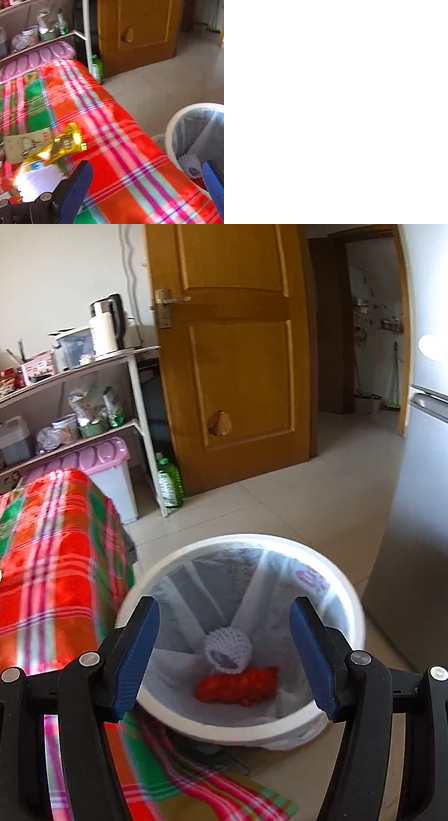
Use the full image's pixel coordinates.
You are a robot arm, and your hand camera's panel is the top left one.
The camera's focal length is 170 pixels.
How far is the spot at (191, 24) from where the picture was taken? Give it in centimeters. 239.0 cm
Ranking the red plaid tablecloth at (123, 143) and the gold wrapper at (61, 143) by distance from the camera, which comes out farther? the red plaid tablecloth
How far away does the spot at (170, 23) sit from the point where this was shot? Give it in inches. 49.9 in
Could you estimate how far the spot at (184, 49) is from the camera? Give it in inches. 69.5 in
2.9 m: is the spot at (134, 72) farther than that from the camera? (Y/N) N
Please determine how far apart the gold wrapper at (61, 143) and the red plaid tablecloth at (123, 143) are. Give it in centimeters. 8.3 cm
